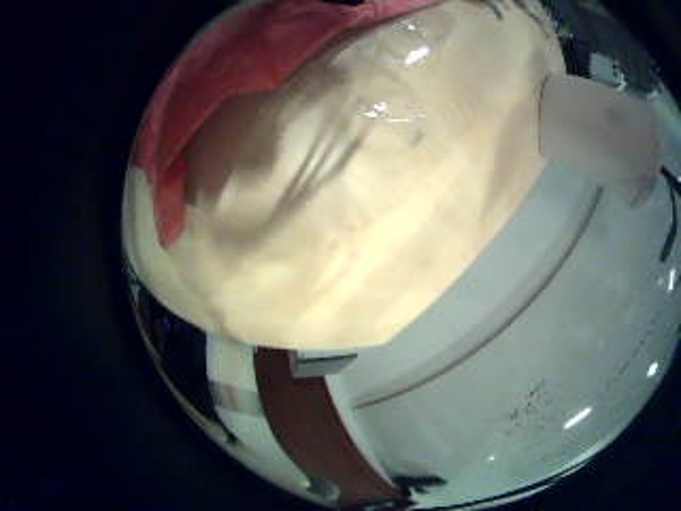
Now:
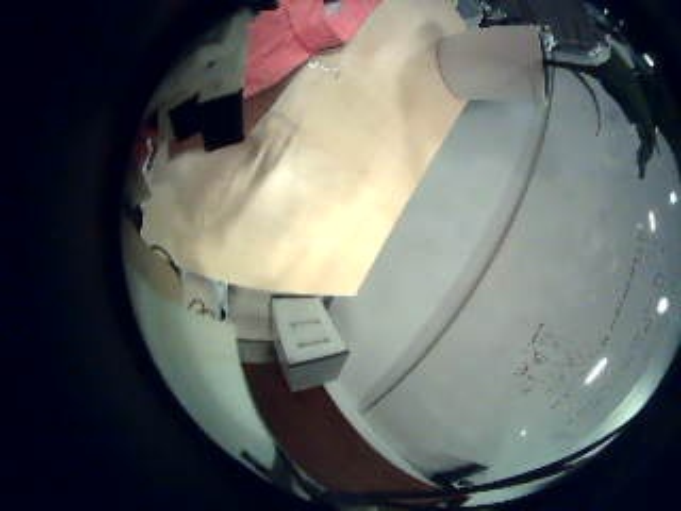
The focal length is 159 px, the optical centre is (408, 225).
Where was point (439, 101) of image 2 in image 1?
[528, 164]
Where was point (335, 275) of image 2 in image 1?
[372, 334]
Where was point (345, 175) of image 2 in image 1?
[407, 268]
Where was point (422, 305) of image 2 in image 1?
[440, 336]
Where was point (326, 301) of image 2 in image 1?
hidden
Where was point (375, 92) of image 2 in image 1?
[467, 165]
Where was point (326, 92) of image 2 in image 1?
[400, 171]
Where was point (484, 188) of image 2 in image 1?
[531, 235]
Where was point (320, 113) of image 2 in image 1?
[387, 205]
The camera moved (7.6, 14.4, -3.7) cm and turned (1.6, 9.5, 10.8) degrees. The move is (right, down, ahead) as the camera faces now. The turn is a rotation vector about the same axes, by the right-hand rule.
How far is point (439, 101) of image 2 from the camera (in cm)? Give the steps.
Match in image 1: (528, 164)
Lens distortion: too large to triangulate
Depth ≈ 29.5 cm
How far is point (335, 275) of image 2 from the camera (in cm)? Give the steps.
Match in image 1: (372, 334)
Lens distortion: too large to triangulate
Depth ≈ 30.2 cm
